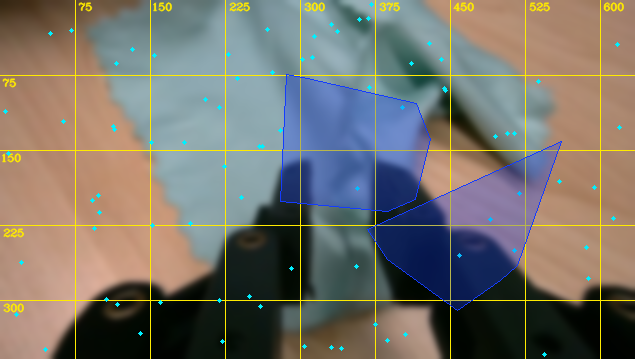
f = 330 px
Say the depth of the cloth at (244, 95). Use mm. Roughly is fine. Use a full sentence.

The range from the camera to the cloth at (244, 95) is 171 millimetres.

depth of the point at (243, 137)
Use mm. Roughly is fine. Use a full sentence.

In camera coordinates, the point at (243, 137) has a depth of 156 millimetres.

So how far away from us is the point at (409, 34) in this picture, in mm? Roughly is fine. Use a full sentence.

Along the camera's viewing axis, the point at (409, 34) is 140 millimetres out.

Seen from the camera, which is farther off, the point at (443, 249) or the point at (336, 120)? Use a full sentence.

Of the point at (443, 249) and the point at (336, 120), the more distant from the viewpoint is the point at (336, 120).

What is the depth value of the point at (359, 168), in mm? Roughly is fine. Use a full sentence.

The distance between the lens and the point at (359, 168) is 120 millimetres.

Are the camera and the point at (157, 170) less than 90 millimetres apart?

no

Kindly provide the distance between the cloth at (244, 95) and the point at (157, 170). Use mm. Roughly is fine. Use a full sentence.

The distance separating the cloth at (244, 95) and the point at (157, 170) is roughly 57 millimetres.

